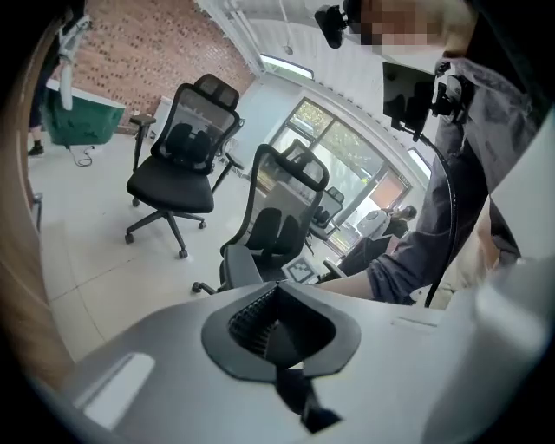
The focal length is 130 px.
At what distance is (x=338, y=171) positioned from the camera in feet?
9.49

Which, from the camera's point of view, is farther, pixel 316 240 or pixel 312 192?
pixel 316 240

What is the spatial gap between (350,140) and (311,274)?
11.504 ft

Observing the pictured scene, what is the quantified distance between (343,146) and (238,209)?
2.81m

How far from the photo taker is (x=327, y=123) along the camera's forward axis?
268.8 cm

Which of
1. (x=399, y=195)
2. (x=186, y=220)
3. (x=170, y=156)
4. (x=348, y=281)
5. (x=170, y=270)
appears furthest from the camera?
(x=399, y=195)

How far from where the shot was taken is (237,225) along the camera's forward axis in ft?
5.08

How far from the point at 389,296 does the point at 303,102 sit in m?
4.01

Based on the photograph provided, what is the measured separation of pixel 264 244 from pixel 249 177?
10.094 ft

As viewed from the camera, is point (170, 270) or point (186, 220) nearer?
point (170, 270)

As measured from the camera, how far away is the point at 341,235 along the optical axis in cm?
321.2

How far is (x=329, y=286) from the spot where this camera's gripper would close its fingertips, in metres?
0.25

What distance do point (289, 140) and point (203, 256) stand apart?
3.21 meters

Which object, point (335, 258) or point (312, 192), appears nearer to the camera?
point (312, 192)

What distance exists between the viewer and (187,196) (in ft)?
2.15

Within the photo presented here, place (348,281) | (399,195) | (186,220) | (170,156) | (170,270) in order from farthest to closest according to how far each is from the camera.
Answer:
(399,195), (186,220), (170,156), (170,270), (348,281)

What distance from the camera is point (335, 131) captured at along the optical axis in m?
2.69

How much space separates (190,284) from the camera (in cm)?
69.8

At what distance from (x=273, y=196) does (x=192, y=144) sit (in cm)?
76.4

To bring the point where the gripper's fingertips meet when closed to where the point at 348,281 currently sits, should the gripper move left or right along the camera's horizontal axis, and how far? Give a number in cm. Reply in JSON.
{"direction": "right", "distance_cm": 16.7}

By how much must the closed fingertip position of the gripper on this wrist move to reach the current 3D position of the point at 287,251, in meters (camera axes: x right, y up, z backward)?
(0.048, -0.151, -0.652)

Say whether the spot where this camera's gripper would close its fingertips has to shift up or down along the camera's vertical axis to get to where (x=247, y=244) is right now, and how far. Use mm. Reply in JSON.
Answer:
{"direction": "down", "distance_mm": 74}

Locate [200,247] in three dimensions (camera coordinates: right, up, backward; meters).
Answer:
(-0.631, -0.245, -0.967)

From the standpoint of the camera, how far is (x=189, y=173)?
0.84m

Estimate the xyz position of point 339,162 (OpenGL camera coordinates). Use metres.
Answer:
(1.476, 1.325, -2.845)

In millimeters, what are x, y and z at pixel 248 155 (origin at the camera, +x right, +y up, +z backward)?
(-730, 1536, -3022)

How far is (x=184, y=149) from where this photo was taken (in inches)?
30.57
